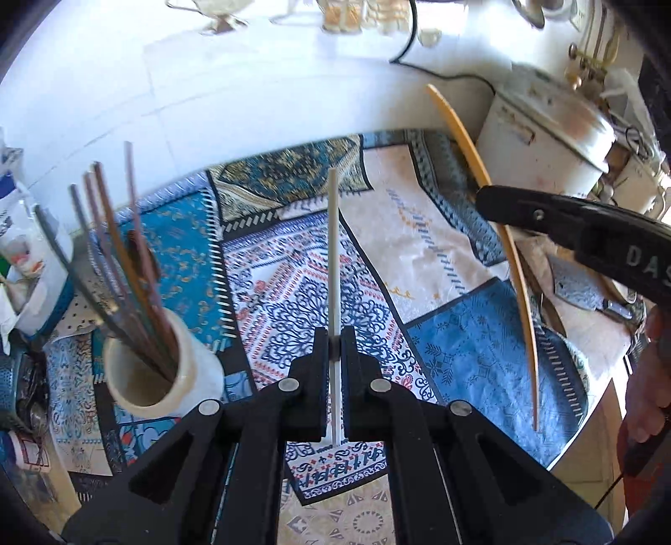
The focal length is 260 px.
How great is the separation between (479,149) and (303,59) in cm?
33.9

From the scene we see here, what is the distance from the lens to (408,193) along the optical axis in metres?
0.404

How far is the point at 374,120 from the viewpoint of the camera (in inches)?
14.18

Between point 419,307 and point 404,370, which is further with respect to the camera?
point 419,307

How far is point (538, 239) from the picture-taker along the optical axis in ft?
1.167

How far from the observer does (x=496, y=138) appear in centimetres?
32.6

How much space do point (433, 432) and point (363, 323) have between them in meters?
0.214

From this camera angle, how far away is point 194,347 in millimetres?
170

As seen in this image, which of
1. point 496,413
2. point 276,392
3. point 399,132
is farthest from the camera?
point 399,132

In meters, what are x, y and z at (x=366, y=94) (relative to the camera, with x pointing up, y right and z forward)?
(0.260, 0.045, 0.315)

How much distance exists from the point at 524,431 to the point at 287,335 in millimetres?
318

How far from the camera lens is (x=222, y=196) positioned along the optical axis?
35.7 centimetres

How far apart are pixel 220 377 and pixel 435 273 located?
282mm

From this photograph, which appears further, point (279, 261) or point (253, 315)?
point (279, 261)

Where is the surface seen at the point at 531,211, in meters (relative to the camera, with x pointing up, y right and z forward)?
(0.024, 0.081, 0.083)

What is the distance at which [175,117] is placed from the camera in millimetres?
238

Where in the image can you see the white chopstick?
(332, 251)

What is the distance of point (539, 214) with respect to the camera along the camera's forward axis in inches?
3.10
